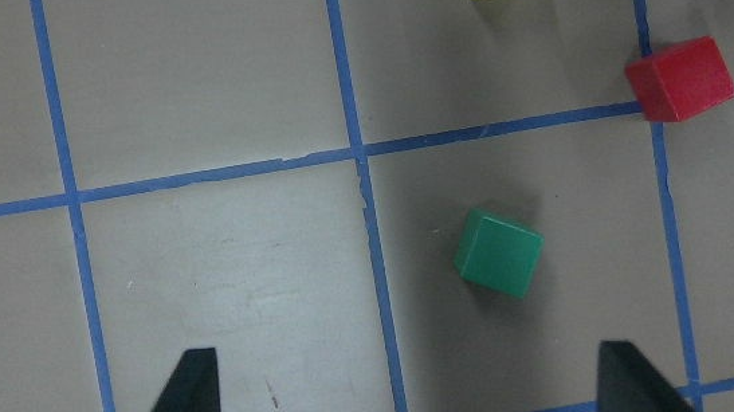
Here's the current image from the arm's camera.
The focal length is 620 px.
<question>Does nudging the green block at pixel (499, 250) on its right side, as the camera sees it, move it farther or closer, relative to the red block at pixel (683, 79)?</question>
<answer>farther</answer>
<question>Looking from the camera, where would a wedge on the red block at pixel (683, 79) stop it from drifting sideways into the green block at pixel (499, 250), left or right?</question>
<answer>left</answer>
